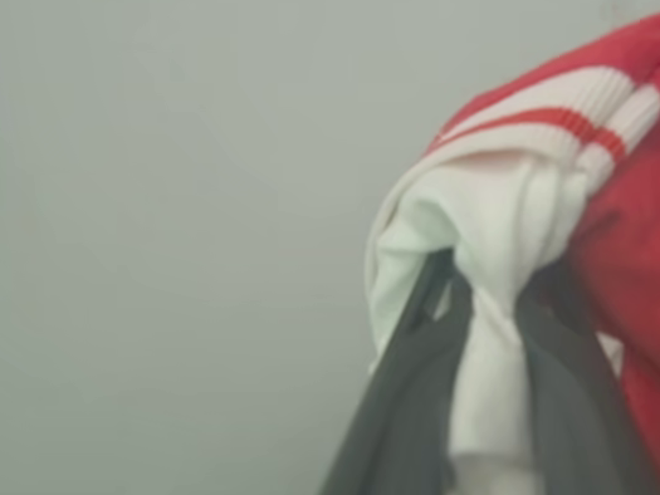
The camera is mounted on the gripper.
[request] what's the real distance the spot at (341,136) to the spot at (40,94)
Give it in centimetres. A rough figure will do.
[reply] Around 24 cm, point to point.
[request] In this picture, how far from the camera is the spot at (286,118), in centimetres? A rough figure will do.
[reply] 54 cm.
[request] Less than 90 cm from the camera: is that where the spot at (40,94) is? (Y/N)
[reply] Y.
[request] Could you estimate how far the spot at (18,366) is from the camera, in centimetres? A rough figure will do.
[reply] I'd estimate 42 cm.
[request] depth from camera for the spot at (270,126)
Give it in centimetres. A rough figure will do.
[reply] Around 54 cm.
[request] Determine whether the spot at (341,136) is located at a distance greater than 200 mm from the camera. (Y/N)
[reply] Y.
